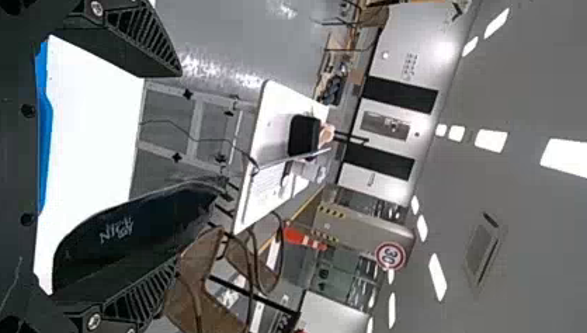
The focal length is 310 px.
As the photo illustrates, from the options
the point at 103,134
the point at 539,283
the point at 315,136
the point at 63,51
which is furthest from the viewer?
the point at 539,283

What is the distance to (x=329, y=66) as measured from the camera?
4.79 meters

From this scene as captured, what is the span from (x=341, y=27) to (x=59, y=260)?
528.8cm

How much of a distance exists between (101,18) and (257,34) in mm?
2505

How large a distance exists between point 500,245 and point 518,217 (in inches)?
16.34

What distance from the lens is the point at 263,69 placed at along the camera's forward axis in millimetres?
2685

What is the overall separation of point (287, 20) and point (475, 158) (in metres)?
4.20

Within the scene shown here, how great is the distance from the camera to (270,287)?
79.34 inches

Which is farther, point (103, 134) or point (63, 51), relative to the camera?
point (103, 134)

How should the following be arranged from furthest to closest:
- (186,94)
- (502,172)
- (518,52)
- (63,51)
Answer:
(518,52)
(502,172)
(186,94)
(63,51)

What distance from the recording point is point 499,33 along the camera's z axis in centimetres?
614.4

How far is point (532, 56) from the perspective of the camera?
13.800 feet

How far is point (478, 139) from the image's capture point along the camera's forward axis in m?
5.30

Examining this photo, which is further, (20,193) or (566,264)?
(566,264)

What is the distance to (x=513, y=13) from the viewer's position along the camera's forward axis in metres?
5.67

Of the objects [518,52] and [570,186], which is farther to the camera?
[518,52]

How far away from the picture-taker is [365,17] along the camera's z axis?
3955 millimetres

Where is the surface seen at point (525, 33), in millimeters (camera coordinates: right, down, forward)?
(3683, -2119, 4753)

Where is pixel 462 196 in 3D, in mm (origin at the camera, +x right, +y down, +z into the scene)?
(2937, 513, 5248)

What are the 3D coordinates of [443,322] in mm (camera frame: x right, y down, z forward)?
(2166, 2263, 4376)

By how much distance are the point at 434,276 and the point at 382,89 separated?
626.2 centimetres

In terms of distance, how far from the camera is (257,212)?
1.33m

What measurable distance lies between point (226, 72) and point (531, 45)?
15.255 feet
